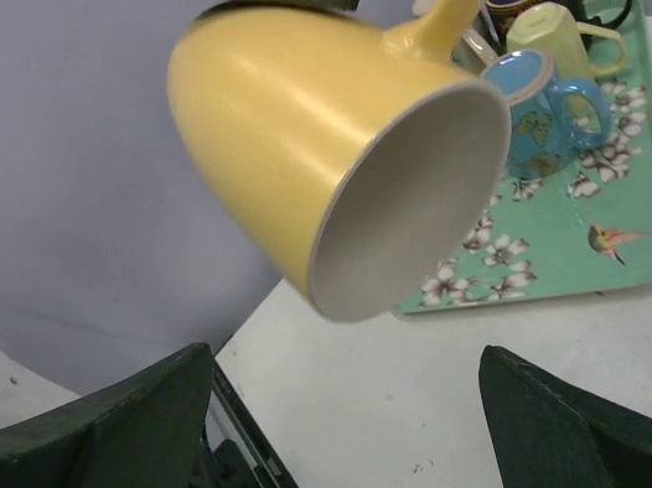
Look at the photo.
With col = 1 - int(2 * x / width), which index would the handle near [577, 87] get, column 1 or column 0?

column 0

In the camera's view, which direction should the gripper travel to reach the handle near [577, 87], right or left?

right

